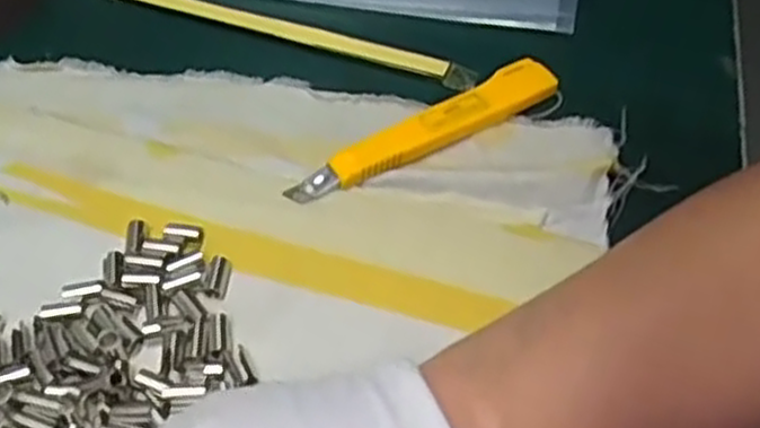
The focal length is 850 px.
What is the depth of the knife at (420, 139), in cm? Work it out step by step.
Edges: (291, 199), (550, 70)
Real size across the view ≈ 12.5 cm
Size in pixels = √((550 - 291)² + (199 - 70)²) = 289 px
Distance from the camera = focal length · real size / size in pixels = 850 · 12.5 / 289 = 36.8 cm
